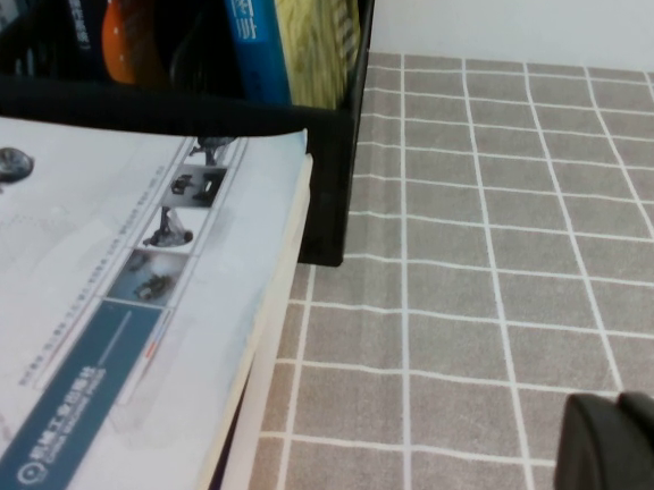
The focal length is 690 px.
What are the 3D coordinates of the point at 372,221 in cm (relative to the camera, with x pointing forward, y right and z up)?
(39.5, 2.6, 1.3)

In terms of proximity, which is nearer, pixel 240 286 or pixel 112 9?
pixel 240 286

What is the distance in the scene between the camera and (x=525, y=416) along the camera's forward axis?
11.63 inches

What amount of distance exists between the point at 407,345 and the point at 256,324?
11.7cm

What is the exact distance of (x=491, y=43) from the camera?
565mm

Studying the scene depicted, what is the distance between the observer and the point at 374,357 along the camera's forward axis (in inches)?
12.42

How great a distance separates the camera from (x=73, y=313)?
0.745ft

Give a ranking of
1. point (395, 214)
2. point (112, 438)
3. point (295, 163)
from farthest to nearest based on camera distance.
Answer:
point (395, 214) → point (295, 163) → point (112, 438)

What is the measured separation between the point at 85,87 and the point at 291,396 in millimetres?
162

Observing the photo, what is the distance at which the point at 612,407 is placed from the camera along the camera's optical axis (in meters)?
0.11

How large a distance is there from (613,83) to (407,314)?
1.075ft

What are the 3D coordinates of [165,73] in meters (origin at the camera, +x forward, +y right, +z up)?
(0.444, -0.103, 0.109)

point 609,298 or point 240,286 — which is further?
point 609,298

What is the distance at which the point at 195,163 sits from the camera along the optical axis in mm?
288

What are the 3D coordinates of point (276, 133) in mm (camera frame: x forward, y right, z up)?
(309, -23, 50)

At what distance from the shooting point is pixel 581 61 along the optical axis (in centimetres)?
56.9

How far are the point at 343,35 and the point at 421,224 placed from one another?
161mm

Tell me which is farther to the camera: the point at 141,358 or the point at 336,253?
the point at 336,253

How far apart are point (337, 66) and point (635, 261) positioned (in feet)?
0.74

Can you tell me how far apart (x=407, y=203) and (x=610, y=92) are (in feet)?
0.77

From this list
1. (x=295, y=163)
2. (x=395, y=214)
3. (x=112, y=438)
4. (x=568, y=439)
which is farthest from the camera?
(x=395, y=214)

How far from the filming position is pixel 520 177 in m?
0.44

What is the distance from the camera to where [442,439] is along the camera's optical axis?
0.28 metres
